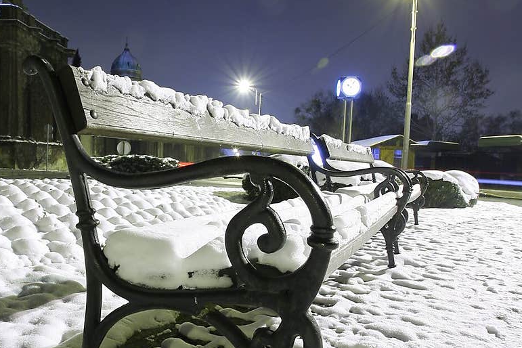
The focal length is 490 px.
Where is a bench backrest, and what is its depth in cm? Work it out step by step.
Position in the image: (169, 116)
Edges: (66, 95), (310, 144)
Size in pixels = sqrt((310 - 66)^2 + (144 - 95)^2) = 249 px
True size: about 90.0 cm
Distance from the camera = focal length * true size / size in pixels = 490 * 90.0 / 249 = 177.1 cm
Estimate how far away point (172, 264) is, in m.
1.57
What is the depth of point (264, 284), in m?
1.49
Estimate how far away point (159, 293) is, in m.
1.56
